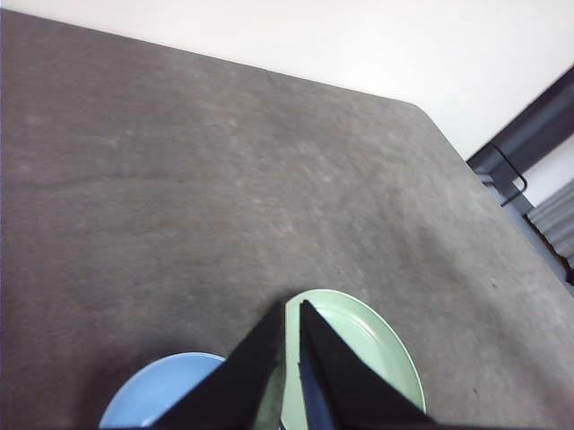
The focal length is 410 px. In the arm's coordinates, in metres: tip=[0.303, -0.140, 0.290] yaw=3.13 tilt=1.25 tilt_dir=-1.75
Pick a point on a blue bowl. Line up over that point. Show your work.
Blue bowl: at (166, 380)
Going straight down, the gripper lands: below the picture
Gap right in the picture ≈ 0.006 m
Gap up in the picture ≈ 0.085 m
Picture right, in the arm's axes = (cos(yaw), sin(yaw)) = (cos(3.13), sin(3.13)) = (-1.000, 0.012)
Picture up, in the arm's axes = (-sin(yaw), cos(yaw)) = (-0.012, -1.000)
Move = gap right * picture right + gap up * picture up = 0.006 * (-1.000, 0.012) + 0.085 * (-0.012, -1.000) = (-0.007, -0.085) m
Target = tip + move = (0.303, -0.140) + (-0.007, -0.085) = (0.296, -0.225) m
Length of the move = sqrt((-0.007)^2 + (-0.085)^2) = 0.085 m
Lined up already (within 0.02 m)? 0.085 >= 0.02, so no
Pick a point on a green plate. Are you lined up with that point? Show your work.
Green plate: at (365, 331)
Going straight down, the gripper lands: below the picture
Gap right in the picture ≈ 0.229 m
Gap up in the picture ≈ 0.207 m
Picture right, in the arm's axes = (cos(yaw), sin(yaw)) = (cos(3.13), sin(3.13)) = (-1.000, 0.012)
Picture up, in the arm's axes = (-sin(yaw), cos(yaw)) = (-0.012, -1.000)
Move = gap right * picture right + gap up * picture up = 0.229 * (-1.000, 0.012) + 0.207 * (-0.012, -1.000) = (-0.231, -0.204) m
Target = tip + move = (0.303, -0.140) + (-0.231, -0.204) = (0.072, -0.344) m
Length of the move = sqrt((-0.231)^2 + (-0.204)^2) = 0.308 m
Lined up (within 0.02 m)? 0.308 >= 0.02, so no
